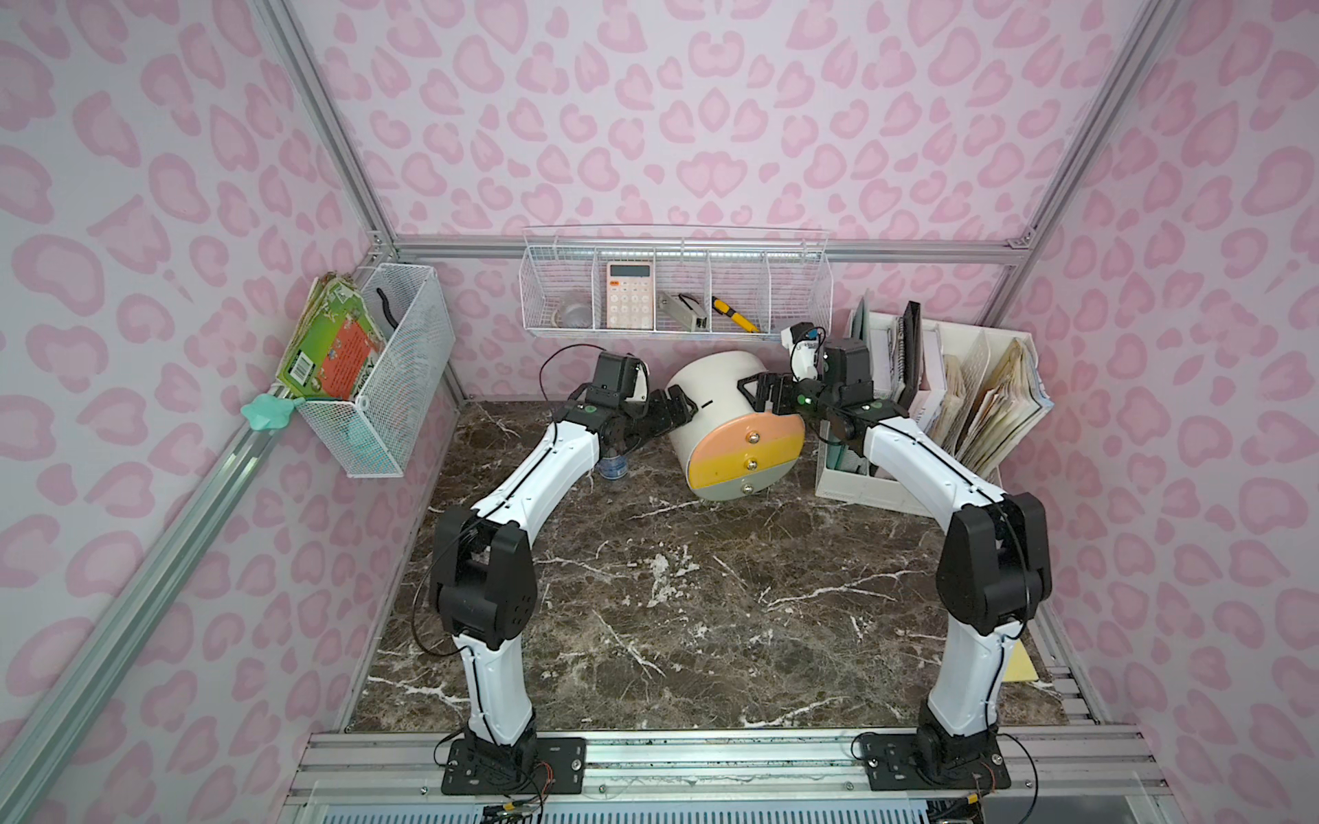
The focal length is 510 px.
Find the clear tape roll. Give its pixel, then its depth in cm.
(579, 315), 99.8 cm
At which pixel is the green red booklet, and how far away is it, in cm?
(335, 343), 74.5 cm
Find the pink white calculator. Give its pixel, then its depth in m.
(628, 284), 0.966 m
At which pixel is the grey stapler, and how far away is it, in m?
(681, 307), 1.022 m
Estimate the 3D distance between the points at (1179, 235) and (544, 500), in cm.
92.0
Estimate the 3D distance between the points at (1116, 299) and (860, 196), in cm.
43.8
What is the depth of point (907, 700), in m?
0.81
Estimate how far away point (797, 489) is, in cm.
106.5
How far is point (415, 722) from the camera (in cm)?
79.1
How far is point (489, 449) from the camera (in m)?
1.14
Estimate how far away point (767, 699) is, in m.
0.81
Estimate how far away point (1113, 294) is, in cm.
82.0
